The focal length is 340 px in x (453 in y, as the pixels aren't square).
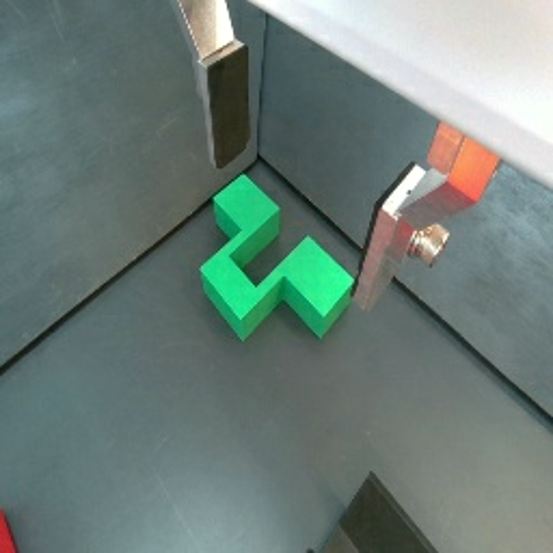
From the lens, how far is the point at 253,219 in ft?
1.168

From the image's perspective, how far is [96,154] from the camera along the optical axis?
33.5 centimetres

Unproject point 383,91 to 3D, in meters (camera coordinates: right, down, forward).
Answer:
(0.120, -0.149, 0.357)

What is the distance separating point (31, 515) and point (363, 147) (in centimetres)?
39.0

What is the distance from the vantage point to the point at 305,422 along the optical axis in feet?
0.948

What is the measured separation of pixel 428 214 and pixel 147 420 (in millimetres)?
263

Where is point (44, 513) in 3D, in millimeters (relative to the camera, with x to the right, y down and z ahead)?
(-173, 134, 256)

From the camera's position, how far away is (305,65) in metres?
0.404

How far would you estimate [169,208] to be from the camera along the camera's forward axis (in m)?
0.378

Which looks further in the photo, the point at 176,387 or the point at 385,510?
the point at 176,387

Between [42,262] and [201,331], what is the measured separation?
0.517 ft

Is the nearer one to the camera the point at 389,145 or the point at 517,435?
the point at 517,435

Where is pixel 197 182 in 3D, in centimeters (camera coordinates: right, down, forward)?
(-8.4, -8.4, 39.4)

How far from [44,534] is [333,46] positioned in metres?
0.311

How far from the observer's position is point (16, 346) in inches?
12.18

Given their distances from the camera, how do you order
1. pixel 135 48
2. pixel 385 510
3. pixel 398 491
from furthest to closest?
pixel 135 48
pixel 398 491
pixel 385 510

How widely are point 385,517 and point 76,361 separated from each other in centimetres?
28.0

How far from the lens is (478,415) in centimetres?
29.1

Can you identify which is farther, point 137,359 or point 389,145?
point 389,145

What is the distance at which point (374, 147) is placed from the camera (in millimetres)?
362

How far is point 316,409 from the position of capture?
0.294 meters

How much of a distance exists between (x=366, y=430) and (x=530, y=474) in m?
0.131

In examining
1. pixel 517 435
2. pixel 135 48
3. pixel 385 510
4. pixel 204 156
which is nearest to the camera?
pixel 385 510
